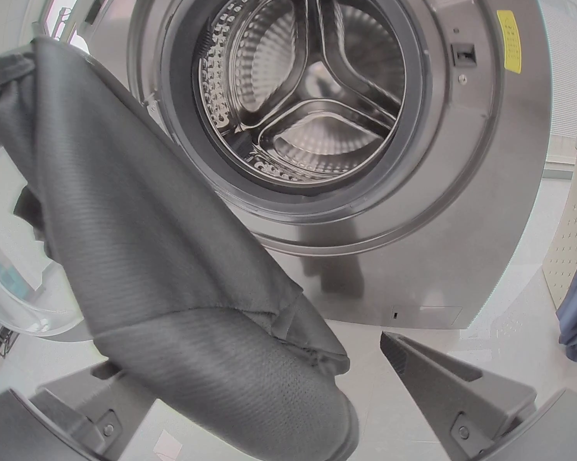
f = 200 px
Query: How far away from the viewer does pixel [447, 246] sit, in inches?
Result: 8.5 in
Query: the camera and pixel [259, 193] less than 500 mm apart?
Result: yes
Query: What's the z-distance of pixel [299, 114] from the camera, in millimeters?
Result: 454 mm
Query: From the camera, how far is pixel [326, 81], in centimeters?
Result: 37.5 cm
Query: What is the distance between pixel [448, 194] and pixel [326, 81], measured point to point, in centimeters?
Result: 35.7 cm
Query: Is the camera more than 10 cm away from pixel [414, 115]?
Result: yes
